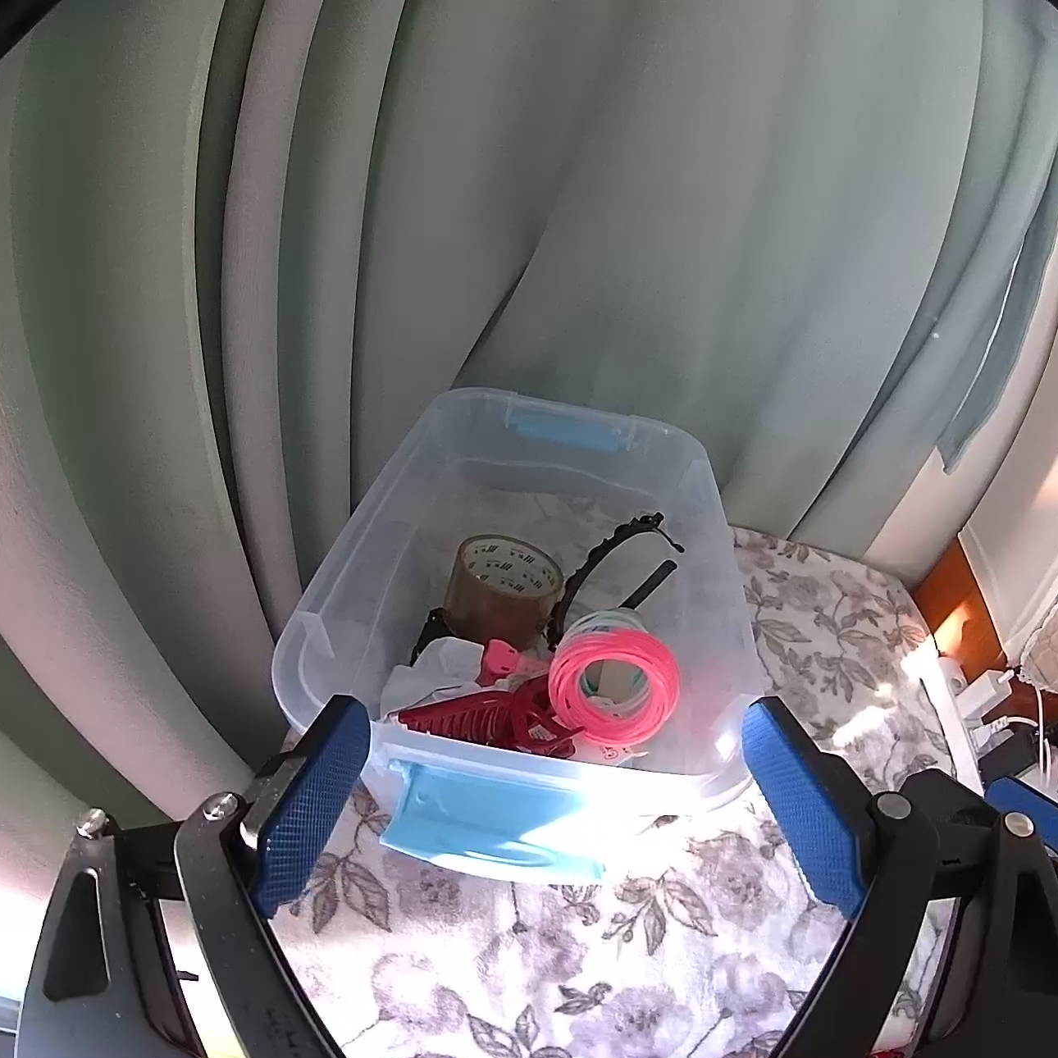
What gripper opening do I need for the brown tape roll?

About 79 mm.

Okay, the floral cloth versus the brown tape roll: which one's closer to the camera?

The floral cloth.

